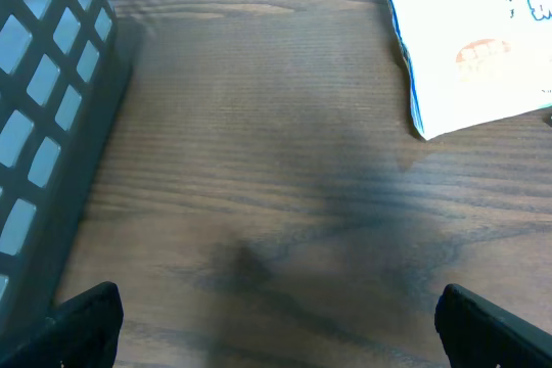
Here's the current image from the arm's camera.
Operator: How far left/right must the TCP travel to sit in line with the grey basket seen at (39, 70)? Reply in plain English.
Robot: Close to 11.6 centimetres left.
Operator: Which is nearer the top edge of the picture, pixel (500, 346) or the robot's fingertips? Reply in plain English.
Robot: The robot's fingertips are nearer the top of the picture than pixel (500, 346).
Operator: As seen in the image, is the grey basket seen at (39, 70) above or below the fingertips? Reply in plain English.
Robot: The grey basket seen at (39, 70) appears above the fingertips in the image.
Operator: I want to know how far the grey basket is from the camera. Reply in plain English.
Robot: Somewhere near 16.2 centimetres.
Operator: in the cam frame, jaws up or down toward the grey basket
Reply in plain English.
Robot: Move up in the image.
